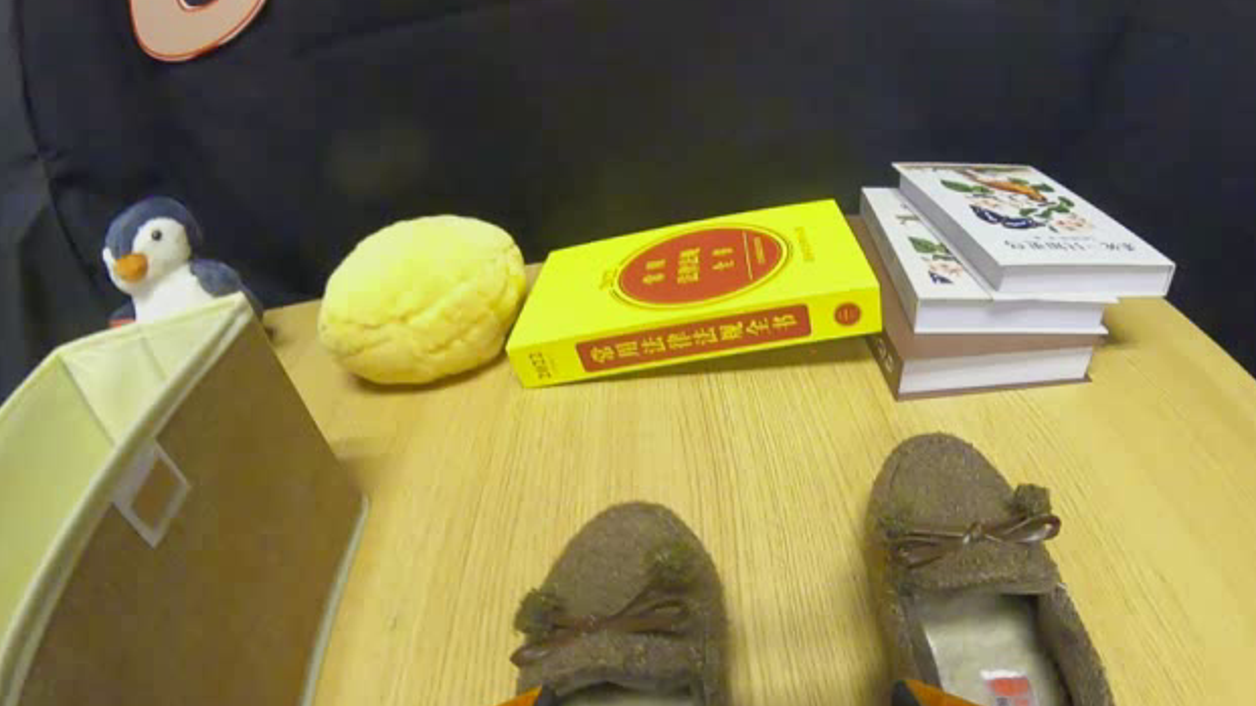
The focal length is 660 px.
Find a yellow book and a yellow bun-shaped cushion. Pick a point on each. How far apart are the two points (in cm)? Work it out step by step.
Yellow book: at (753, 280), depth ≈ 46.8 cm
Yellow bun-shaped cushion: at (421, 306), depth ≈ 43.2 cm
Gap across the image ≈ 23.8 cm
Depth gap = 46.8 − 43.2 = 3.6 cm
Total distance = √(gap across the image² + depth gap²) = √(23.8² + 3.6²) = 24.1 cm
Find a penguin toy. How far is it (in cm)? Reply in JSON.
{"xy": [168, 280], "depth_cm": 42.7}
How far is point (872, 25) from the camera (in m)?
0.55
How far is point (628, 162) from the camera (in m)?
0.65
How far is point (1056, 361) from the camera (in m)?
0.45
